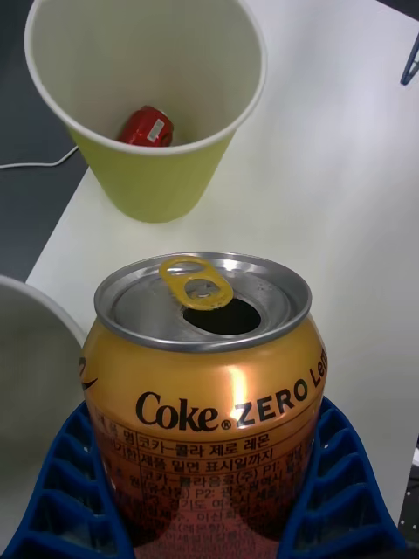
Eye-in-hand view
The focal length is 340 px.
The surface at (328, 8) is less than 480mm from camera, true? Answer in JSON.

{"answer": false}

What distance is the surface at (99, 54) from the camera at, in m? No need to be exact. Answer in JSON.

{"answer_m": 0.38}

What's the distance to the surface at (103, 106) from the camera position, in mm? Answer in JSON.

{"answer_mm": 441}

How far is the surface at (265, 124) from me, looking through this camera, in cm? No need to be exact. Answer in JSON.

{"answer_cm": 58}

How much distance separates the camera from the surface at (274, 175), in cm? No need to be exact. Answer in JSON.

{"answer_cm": 56}

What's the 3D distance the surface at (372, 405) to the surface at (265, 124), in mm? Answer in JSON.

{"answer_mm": 482}

